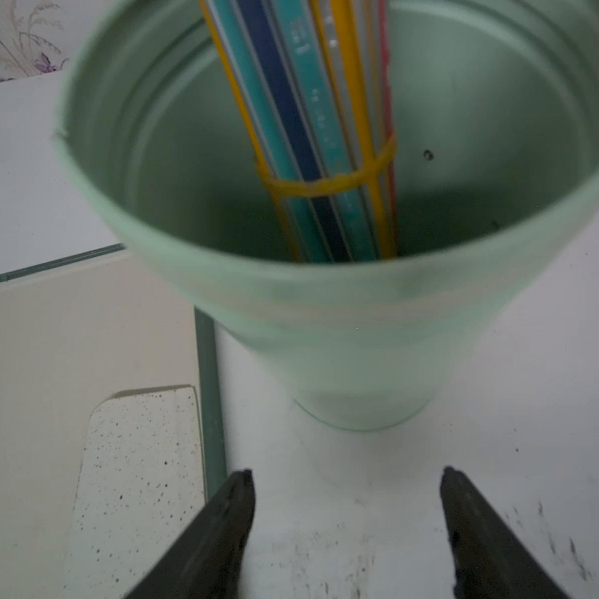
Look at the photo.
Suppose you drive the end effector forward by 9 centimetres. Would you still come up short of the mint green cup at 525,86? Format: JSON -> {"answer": false}
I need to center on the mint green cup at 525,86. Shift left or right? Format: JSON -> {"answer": "right"}
